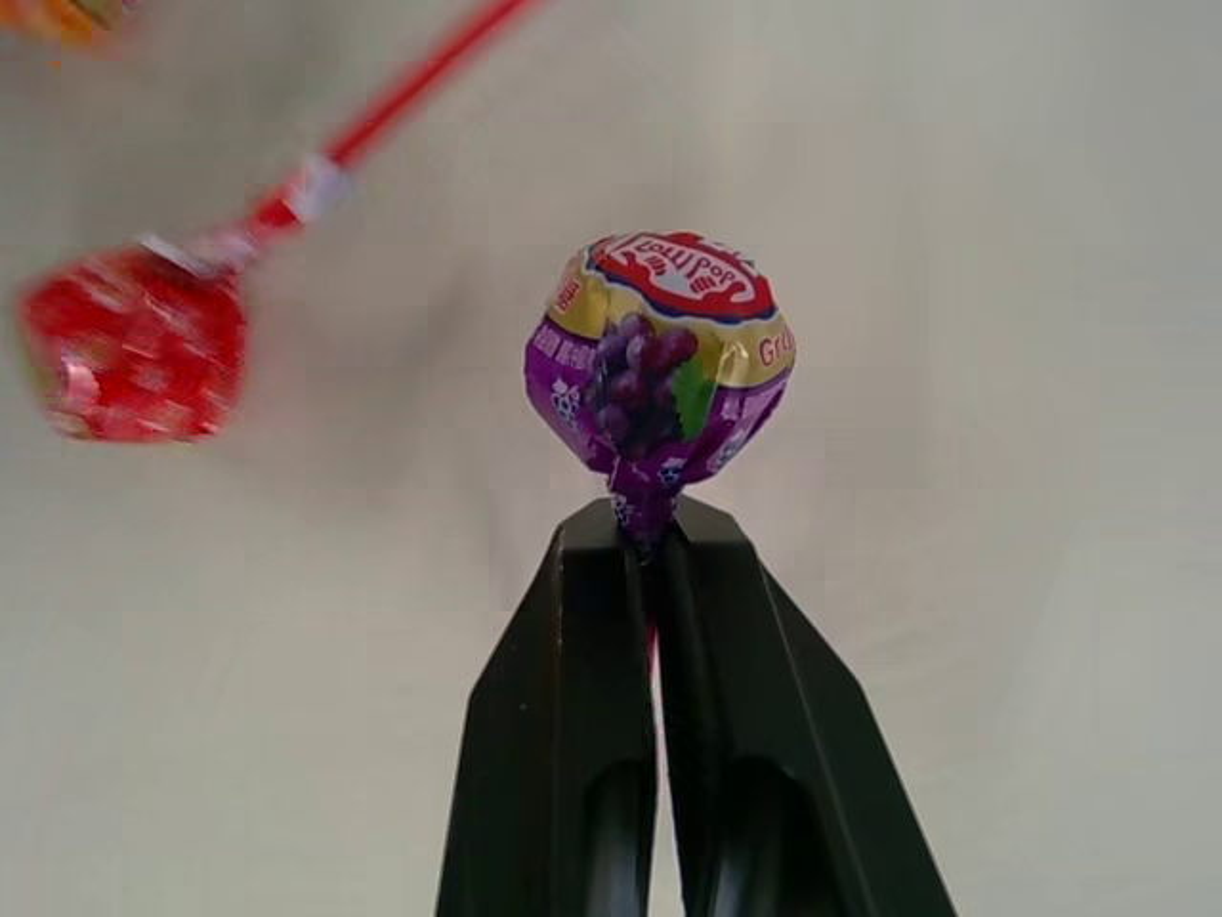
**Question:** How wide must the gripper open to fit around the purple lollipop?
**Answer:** 0.029 m

